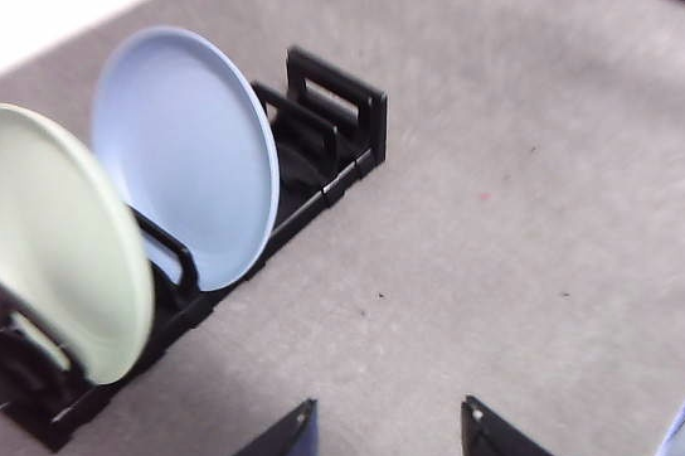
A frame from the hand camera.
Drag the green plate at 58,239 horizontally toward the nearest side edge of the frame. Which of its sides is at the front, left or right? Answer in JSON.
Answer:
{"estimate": "left"}
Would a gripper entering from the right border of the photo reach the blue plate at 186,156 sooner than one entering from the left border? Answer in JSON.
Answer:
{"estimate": "no"}
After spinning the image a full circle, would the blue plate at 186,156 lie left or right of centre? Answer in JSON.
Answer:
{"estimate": "left"}
